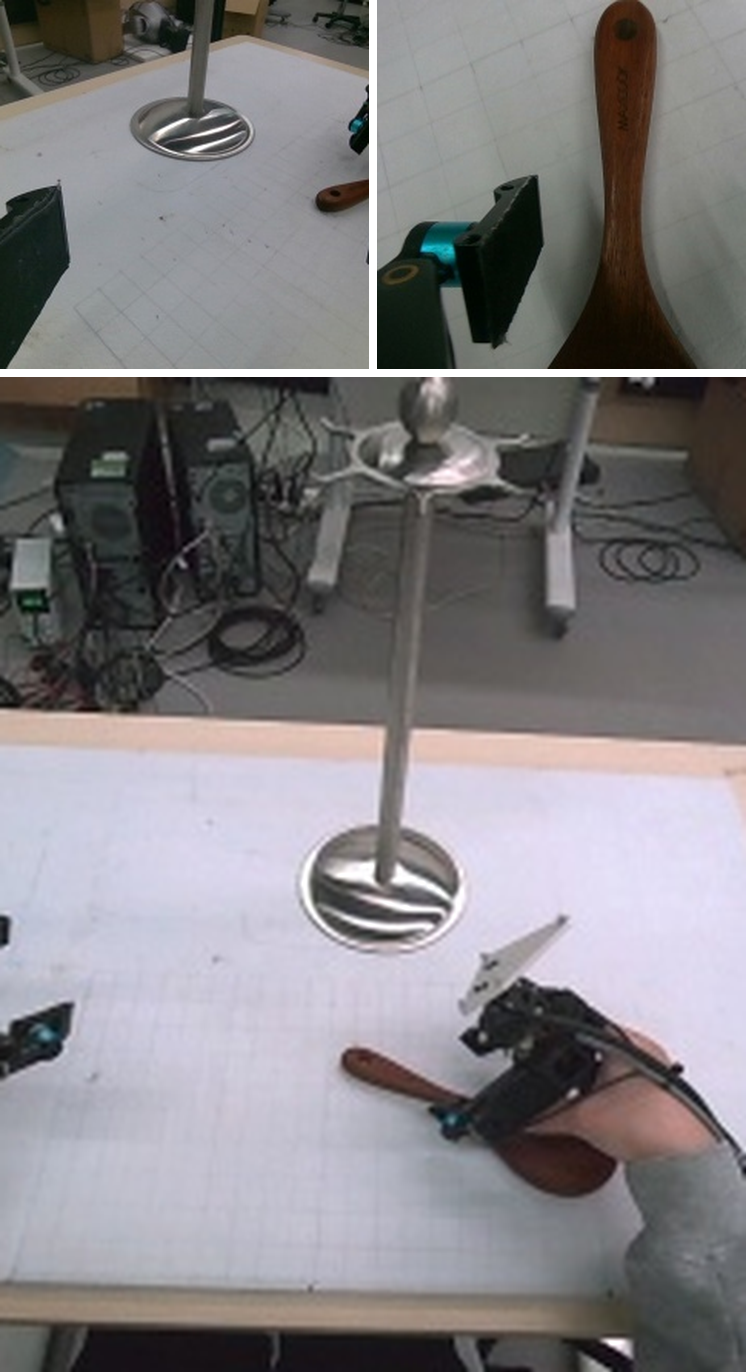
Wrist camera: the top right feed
[request] Not the pixel distance, the real one: how far is the wooden spoon seen at x=622, y=191 from the spot at x=530, y=119, in millimeters? No need to be exact.
[reply] 57 mm
[request] The wooden spoon seen at x=622, y=191: less than 60 mm from camera? Reply YES or NO.
[reply] NO
[request] What's the camera's distance to the spot at x=546, y=145, in millimeters? No need to be exact.
[reply] 134 mm
[request] Tell which is farther away: the spot at x=422, y=180 or the spot at x=405, y=19.
[reply] The spot at x=405, y=19
[request] In the actual world, the spot at x=422, y=180 is how far from the spot at x=405, y=19, in millimeters? No need to be exact.
[reply] 83 mm
[request] Can you tell me whether the spot at x=530, y=119 or the spot at x=722, y=95 is closer to the camera?
[reply] The spot at x=722, y=95
[request] Distance from camera to the spot at x=585, y=271: does it exceed 60 mm? Reply YES or NO.
[reply] YES
[request] What's the camera depth reading for the spot at x=548, y=116, in millimeters? No need to be exact.
[reply] 137 mm
